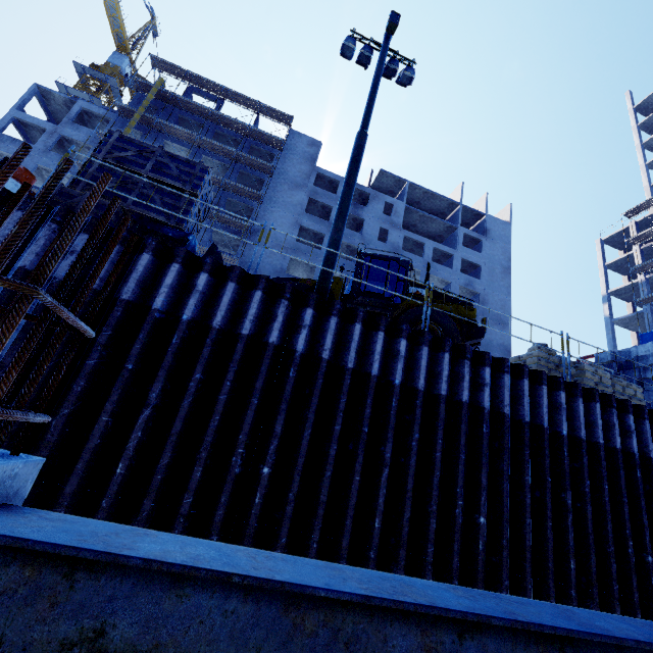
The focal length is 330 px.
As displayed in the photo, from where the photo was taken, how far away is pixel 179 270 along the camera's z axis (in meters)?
5.77

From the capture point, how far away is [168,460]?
4812 mm

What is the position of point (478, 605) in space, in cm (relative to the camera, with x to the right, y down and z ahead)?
(63, 115, 135)

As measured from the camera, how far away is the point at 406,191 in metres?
41.7

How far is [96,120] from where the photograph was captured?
113 feet

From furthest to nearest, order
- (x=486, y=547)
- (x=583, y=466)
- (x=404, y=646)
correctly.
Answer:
(x=583, y=466), (x=486, y=547), (x=404, y=646)

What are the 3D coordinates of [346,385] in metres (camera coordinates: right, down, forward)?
(0.36, 1.07, 5.94)

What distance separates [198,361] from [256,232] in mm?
30486

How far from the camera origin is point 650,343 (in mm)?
10820

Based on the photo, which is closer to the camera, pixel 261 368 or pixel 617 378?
pixel 261 368

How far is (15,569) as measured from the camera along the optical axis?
1.04 meters

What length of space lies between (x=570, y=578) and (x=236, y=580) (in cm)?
784

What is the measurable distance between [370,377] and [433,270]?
35.3 metres

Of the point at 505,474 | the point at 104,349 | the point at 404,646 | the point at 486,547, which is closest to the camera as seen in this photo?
the point at 404,646

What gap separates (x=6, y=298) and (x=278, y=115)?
1619 inches

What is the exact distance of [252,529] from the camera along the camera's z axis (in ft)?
15.8

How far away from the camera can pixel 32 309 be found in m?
4.94

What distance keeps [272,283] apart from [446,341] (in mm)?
3777

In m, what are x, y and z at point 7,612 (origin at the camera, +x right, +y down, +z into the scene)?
(-0.98, 0.88, 1.00)

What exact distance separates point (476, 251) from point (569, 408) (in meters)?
41.0

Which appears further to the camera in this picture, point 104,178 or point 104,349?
point 104,349

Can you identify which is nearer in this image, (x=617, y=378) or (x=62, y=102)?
(x=617, y=378)

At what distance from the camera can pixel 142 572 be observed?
112 cm
